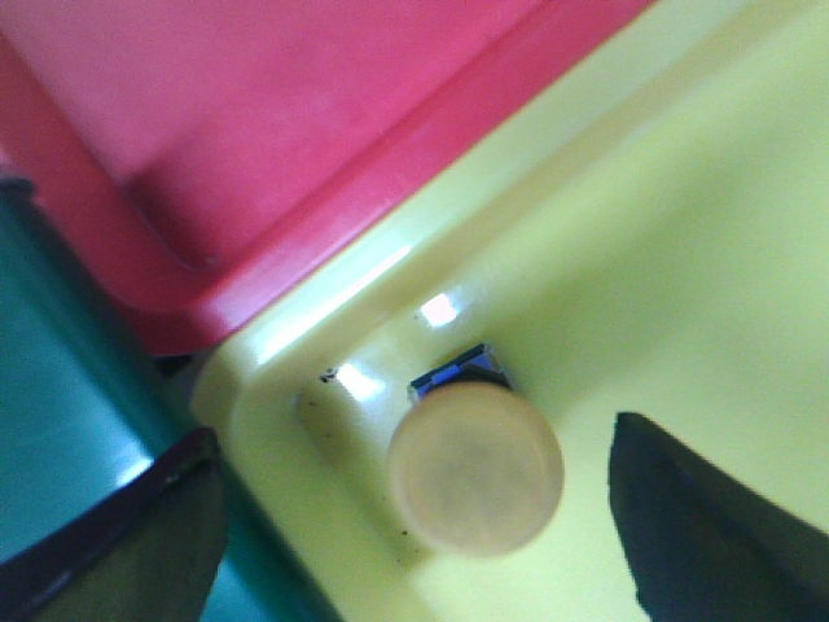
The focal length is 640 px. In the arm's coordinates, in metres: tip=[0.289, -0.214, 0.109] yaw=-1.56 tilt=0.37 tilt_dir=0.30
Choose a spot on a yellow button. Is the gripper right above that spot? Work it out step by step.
Yellow button: at (476, 469)
Going straight down, the gripper lands at: (437, 444)
Offset right in the picture ≈ 0.008 m
Offset up in the picture ≈ -0.005 m
Picture right, in the arm's axes = (cos(yaw), sin(yaw)) = (cos(-1.56), sin(-1.56)) = (0.011, -1.000)
Picture up, in the arm's axes = (-sin(yaw), cos(yaw)) = (1.000, 0.011)
Move = offset right × picture right + offset up × picture up = 0.008 × (0.011, -1.000) + (-0.005) × (1.000, 0.011) = (-0.005, -0.008) m
Target = tip + move = (0.289, -0.214) + (-0.005, -0.008) = (0.284, -0.222) m
Length of the move = √((-0.005)² + (-0.008)²) = 0.009 m
Lined up (within 0.02 m)? 0.009 < 0.02, so yes
